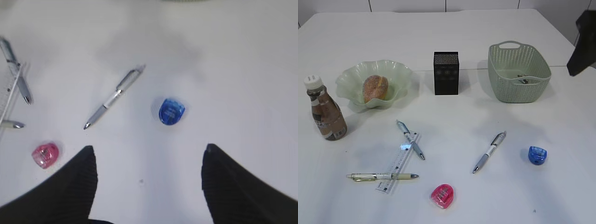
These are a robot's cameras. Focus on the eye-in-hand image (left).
wrist-cam fingertip alignment to the pink sharpener at column 45, row 155: Left: 7 inches and down: 7 inches.
approach-axis distance from the jaw tips to the pink sharpener at column 45, row 155: 9 inches.
left or right from the jaws to the blue sharpener at column 170, row 111: Right.
the blue sharpener at column 170, row 111 ahead of fingertips along the gripper's axis: 9 inches.
